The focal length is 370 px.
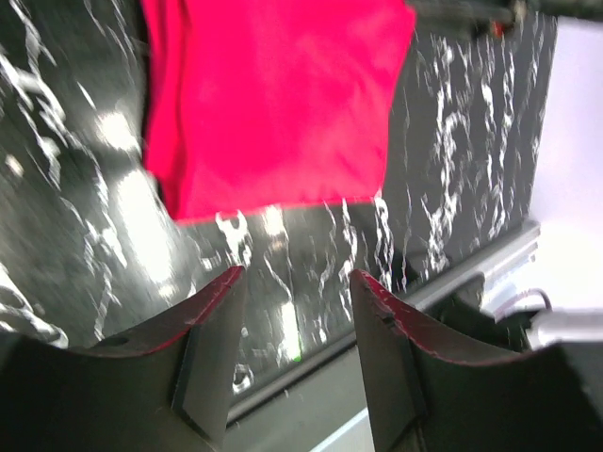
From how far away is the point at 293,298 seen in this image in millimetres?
381

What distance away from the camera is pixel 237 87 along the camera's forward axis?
0.26 m

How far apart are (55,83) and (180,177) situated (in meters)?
0.09

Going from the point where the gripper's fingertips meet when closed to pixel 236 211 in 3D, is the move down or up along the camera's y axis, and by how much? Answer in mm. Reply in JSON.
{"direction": "up", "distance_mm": 33}

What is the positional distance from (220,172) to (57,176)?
10.2cm

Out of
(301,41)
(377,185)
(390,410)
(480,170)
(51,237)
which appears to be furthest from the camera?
(480,170)

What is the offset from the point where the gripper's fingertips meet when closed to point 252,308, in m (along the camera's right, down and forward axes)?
(-0.047, 0.057, 0.204)

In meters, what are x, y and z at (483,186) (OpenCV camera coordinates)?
(0.271, -0.064, 0.547)

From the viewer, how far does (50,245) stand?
9.40 inches

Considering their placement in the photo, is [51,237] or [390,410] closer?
[390,410]

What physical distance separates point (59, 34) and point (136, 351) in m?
0.23

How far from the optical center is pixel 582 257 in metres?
0.68

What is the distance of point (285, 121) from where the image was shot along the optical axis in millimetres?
287

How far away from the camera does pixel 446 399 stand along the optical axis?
0.05 metres

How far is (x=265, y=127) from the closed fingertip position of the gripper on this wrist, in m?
0.16

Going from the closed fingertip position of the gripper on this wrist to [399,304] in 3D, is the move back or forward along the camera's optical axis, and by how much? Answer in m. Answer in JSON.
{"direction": "back", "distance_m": 0.045}

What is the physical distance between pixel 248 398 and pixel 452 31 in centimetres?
42.4

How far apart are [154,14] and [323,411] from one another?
450 mm

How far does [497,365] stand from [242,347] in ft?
1.13

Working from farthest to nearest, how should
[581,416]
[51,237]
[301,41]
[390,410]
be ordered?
[301,41], [51,237], [390,410], [581,416]

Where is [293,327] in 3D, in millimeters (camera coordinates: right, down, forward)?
(-10, 105, 394)

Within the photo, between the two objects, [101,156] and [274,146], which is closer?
[101,156]

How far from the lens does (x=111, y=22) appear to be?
0.736 feet

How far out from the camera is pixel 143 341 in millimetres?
73

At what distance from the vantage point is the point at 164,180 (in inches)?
10.06

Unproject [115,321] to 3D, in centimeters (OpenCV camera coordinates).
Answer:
(-14.4, 7.1, 27.9)
